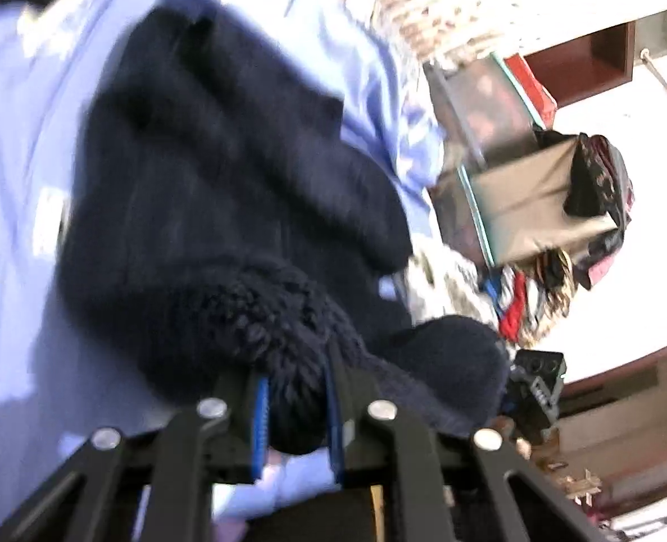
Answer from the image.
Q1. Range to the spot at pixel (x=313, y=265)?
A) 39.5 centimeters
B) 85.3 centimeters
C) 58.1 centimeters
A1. A

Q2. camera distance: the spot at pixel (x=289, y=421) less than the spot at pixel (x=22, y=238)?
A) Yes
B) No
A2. A

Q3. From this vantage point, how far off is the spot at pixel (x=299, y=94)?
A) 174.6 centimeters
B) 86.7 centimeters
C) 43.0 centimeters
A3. C

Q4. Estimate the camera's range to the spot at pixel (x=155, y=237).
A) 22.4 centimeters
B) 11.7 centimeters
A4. A

